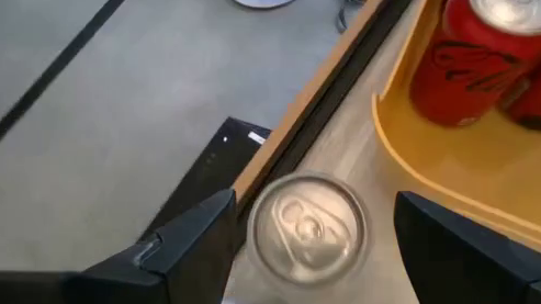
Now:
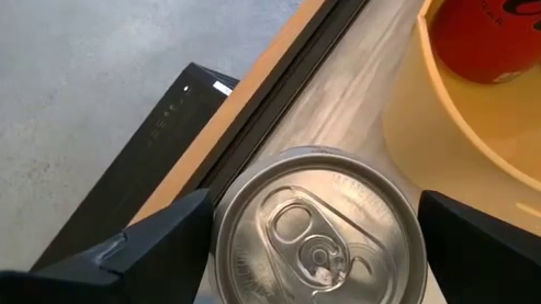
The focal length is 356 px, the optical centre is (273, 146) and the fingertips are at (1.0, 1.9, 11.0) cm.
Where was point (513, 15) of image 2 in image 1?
[451, 81]
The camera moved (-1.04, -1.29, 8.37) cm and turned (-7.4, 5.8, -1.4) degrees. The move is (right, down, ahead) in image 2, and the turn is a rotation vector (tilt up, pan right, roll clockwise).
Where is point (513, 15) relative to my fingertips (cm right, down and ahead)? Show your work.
Match in image 1: (451, 81)
Lens distortion: small
Corrected for the turn = (451, 81) rotated by (7.4, -5.8, 1.4) degrees = (415, 40)
Parallax in x = 415 - 513 = -98 px
Pixels from centre = 415 - 273 = 142 px
Depth = (focal length * move right - pixels from centre * move ahead) / parallax = (356 * (-1.04) - 142 * 8.37) / (-98) = (-370.24 - 1188.54) / (-98) = -1558.78 / (-98) = 15.9 cm
Right of the camera ≈ 10.9 cm
Down from the camera ≈ -5.9 cm
Offset = (right, down, depth) - fingertips = (10.9, -5.9, 15.9) - (1.0, 1.9, 11.0) = (9.9, -7.8, 4.9) cm
Would closing now pinch that exact spot? no
